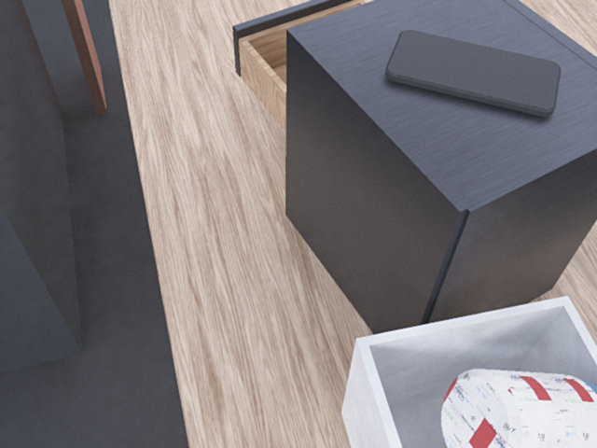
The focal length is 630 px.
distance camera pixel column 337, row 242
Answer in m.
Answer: The camera sees pixel column 337, row 242 at a depth of 0.718 m.
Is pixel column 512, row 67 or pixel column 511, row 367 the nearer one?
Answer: In the depth comparison of pixel column 512, row 67 and pixel column 511, row 367, the closer one is pixel column 512, row 67.
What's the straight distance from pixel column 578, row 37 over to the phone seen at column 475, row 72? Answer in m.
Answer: distance from pixel column 578, row 37 to the phone seen at column 475, row 72 is roughly 0.647 m
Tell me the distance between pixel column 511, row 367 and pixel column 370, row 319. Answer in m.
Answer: Pixel column 511, row 367 and pixel column 370, row 319 are 0.159 m apart.
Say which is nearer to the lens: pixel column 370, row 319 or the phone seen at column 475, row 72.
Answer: Comparing how far pixel column 370, row 319 and the phone seen at column 475, row 72 are from the camera, the nearer is the phone seen at column 475, row 72.
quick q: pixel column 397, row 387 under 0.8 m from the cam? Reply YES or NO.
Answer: YES
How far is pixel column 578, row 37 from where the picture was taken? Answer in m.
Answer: The camera sees pixel column 578, row 37 at a depth of 1.092 m.
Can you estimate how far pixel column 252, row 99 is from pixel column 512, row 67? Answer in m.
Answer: The 3D distance between pixel column 512, row 67 and pixel column 252, row 99 comes to 0.489 m.
